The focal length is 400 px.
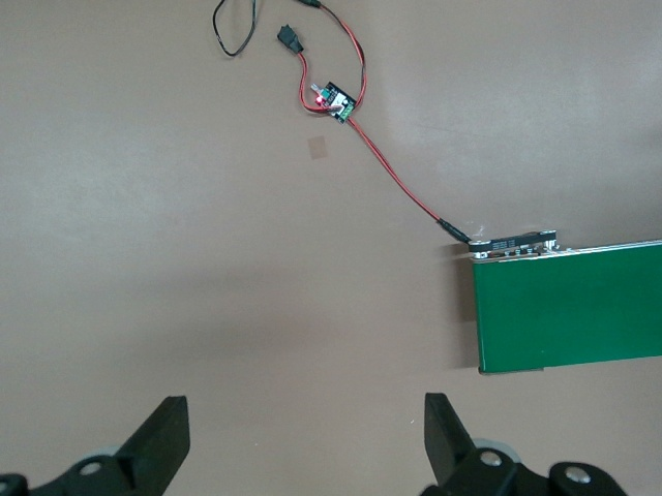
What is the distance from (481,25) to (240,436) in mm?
698

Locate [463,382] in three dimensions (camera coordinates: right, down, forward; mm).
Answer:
(196, 197, 604)

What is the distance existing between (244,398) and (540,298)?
17.82 inches

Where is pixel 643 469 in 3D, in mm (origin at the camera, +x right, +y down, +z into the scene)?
(472, 331, 609)

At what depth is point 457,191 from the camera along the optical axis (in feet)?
1.854

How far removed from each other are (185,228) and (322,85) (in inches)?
11.22

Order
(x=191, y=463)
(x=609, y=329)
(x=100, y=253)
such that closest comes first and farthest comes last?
(x=609, y=329)
(x=100, y=253)
(x=191, y=463)

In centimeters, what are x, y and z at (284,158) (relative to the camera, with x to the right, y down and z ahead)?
(-7.0, -13.4, 57.0)

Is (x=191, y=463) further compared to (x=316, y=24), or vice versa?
(x=191, y=463)

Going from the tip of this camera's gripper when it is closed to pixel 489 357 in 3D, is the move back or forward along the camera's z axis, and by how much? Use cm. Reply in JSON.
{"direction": "forward", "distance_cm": 36.2}

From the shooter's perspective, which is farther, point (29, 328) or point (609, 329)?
point (29, 328)

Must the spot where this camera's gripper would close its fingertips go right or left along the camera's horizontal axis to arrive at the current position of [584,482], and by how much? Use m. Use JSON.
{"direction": "right", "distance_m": 0.069}

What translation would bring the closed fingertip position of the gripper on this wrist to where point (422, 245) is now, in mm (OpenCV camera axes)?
(138, -72, 414)

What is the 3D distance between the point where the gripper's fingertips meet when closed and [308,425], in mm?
507

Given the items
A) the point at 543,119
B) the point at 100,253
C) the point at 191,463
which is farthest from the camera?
the point at 191,463

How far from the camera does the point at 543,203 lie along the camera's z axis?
1.841ft

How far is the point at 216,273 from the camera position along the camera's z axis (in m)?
0.598

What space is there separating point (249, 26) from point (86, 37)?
9.16 inches

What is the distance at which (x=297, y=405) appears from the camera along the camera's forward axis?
2.039 feet

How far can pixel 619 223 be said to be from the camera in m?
0.559

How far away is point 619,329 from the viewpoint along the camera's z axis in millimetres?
510

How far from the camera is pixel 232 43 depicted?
551 mm

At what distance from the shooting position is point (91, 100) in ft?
1.871

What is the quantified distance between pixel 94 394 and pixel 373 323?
1.510 ft

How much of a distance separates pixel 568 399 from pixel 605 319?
163mm

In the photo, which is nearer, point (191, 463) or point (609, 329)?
point (609, 329)

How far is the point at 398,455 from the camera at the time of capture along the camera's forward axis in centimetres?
62.5
